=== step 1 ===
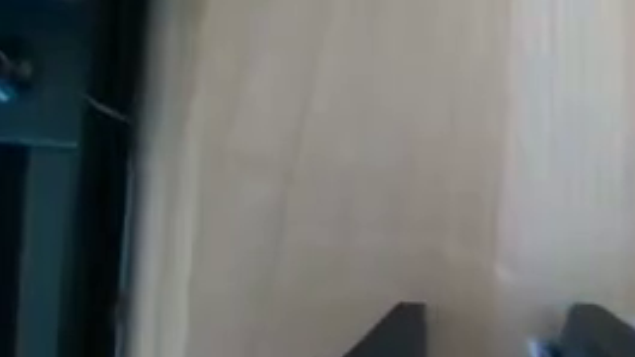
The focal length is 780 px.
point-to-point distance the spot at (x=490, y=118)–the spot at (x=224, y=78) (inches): 1.5
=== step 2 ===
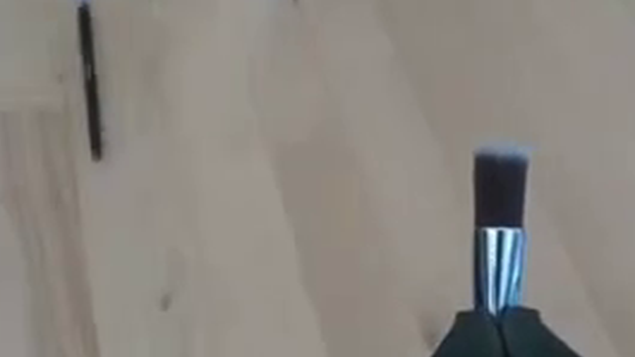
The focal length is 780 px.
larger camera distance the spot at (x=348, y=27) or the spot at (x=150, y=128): spot at (x=348, y=27)
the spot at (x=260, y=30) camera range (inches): 18.4
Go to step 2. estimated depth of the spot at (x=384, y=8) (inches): 19.5
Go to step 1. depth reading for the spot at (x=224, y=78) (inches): 4.4
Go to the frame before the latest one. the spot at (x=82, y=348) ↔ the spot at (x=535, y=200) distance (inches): 2.5
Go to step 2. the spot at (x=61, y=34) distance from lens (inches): 17.5
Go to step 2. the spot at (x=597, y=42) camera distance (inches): 20.0
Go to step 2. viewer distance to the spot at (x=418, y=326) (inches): 14.3
